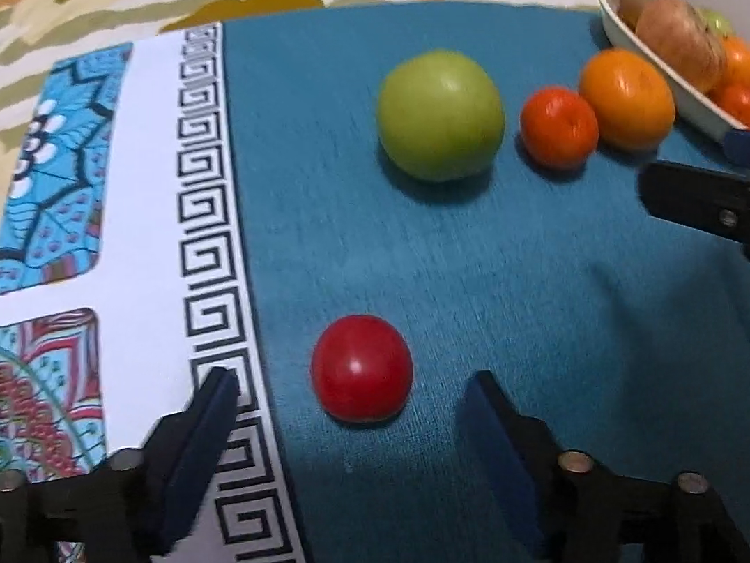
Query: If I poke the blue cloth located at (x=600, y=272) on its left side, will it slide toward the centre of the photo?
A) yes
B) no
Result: B)
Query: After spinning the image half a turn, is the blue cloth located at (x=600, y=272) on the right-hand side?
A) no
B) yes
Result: A)
